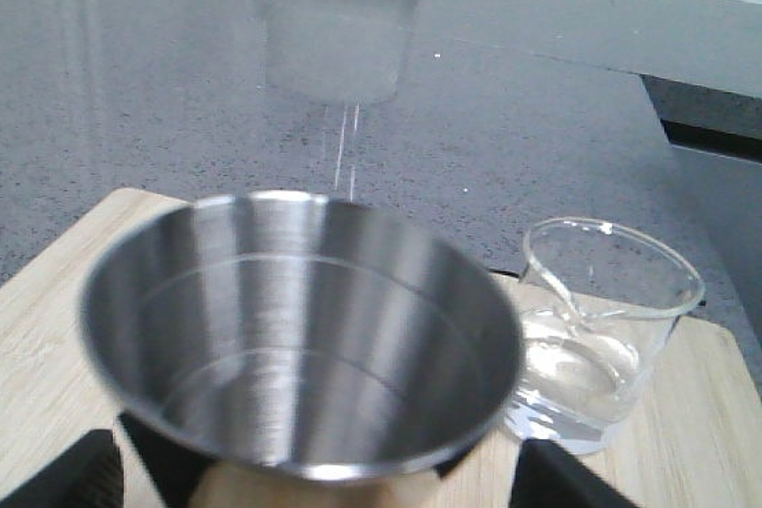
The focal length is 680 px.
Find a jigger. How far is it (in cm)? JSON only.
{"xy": [304, 355], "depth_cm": 10.6}
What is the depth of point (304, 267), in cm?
9.9
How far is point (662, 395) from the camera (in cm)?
24.9
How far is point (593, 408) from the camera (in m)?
0.222
